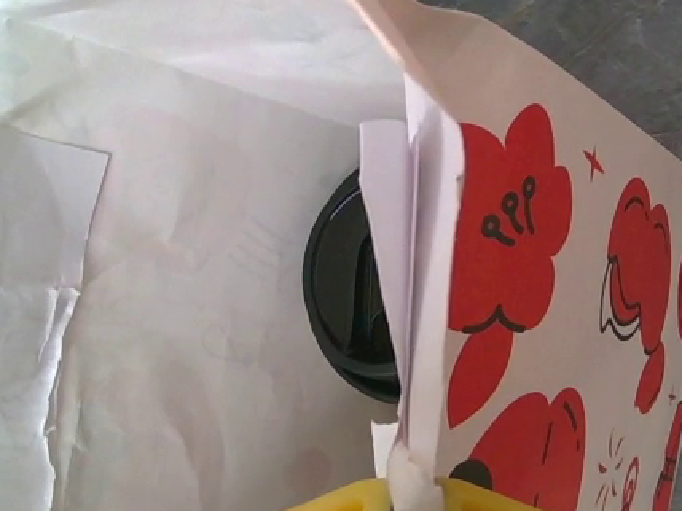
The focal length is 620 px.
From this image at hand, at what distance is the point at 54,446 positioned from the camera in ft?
0.637

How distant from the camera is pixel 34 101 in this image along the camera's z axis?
0.176 meters

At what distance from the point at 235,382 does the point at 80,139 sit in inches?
4.13

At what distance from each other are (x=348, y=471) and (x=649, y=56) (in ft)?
0.771

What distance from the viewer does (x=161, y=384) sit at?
224mm

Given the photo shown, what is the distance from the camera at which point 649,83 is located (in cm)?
28.3

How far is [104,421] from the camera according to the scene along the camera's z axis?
20.7 centimetres

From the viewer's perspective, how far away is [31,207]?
187mm

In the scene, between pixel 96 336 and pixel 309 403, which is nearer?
pixel 96 336

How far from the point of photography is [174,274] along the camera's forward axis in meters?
0.226

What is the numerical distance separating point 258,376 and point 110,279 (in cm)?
7.1

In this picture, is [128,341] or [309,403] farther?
[309,403]

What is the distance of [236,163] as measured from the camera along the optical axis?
0.745 feet

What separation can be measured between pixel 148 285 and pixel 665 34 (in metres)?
0.253

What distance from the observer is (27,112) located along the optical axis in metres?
0.176

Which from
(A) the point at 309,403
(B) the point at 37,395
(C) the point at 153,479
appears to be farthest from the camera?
(A) the point at 309,403

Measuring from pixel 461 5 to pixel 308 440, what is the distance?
25.6 centimetres

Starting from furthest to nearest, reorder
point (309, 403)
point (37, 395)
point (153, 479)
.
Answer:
1. point (309, 403)
2. point (153, 479)
3. point (37, 395)

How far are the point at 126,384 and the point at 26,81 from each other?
0.099 m

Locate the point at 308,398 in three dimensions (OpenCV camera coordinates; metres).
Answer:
(-0.013, 0.059, 0.259)

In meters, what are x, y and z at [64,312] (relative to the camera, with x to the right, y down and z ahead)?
(-0.084, 0.018, 0.199)

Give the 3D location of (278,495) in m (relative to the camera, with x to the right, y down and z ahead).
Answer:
(-0.024, 0.093, 0.243)
